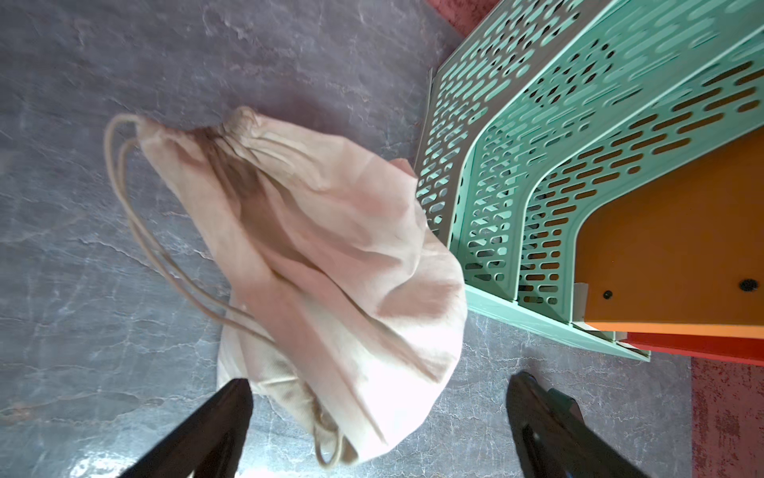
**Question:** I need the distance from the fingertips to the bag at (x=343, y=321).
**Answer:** Around 1.3 in

